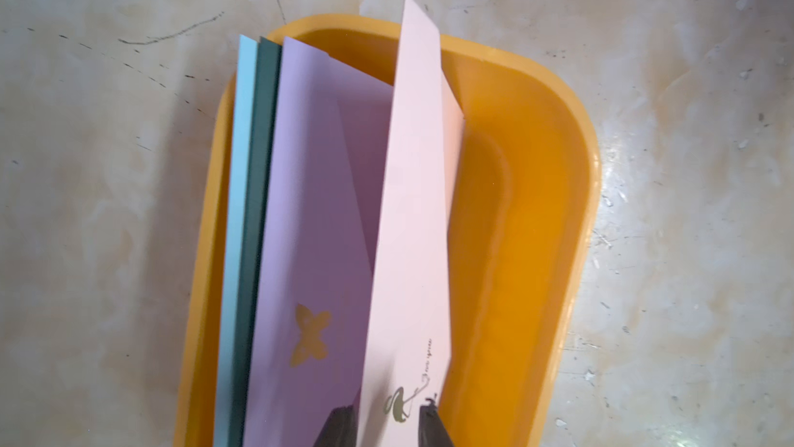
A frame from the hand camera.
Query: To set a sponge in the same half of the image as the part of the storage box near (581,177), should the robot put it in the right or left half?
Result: right
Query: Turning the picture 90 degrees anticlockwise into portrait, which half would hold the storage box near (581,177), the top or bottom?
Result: top
